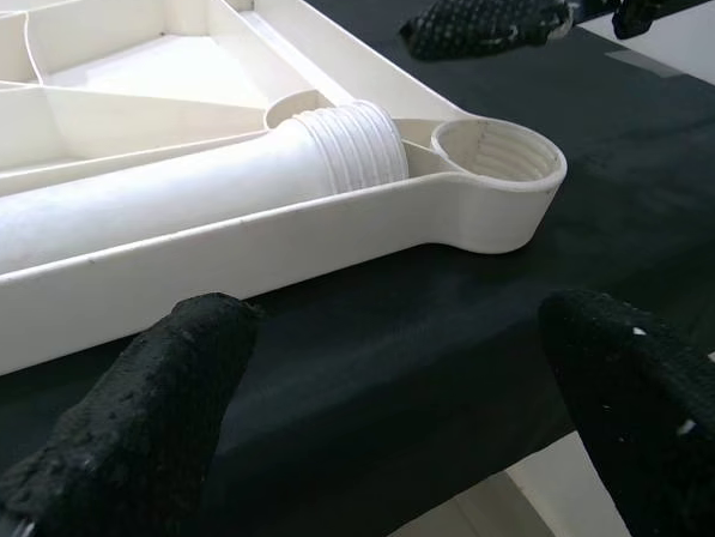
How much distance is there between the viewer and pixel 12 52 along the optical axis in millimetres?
262

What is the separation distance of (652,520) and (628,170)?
0.260 meters

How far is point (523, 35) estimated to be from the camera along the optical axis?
0.175 m

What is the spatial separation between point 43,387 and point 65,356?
0.012 meters

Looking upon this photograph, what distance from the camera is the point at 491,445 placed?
0.212 metres

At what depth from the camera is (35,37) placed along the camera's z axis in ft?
0.893

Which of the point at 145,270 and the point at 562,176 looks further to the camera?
the point at 562,176

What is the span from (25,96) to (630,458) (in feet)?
0.831

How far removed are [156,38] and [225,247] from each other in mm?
261

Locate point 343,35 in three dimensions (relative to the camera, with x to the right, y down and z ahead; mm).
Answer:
(-9, -144, 298)

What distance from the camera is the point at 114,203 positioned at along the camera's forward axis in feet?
0.494

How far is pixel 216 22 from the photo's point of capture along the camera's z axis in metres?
0.346

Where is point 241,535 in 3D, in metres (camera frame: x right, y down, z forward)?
(-0.037, 0.085, 0.154)

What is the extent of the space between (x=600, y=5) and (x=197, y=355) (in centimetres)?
18.7

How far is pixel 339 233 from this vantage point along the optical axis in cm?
17.6

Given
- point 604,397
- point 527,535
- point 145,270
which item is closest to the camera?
point 604,397

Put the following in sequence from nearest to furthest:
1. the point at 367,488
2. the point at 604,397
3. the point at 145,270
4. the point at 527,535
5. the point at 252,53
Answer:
the point at 604,397, the point at 145,270, the point at 367,488, the point at 252,53, the point at 527,535

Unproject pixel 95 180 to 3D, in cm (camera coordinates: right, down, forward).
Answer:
(-8.6, -2.9, 15.8)

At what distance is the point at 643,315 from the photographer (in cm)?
7.5

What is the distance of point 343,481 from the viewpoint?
0.170 meters

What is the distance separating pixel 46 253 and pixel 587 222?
0.228 m

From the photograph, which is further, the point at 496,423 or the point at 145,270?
the point at 496,423

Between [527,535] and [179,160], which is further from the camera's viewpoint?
[527,535]
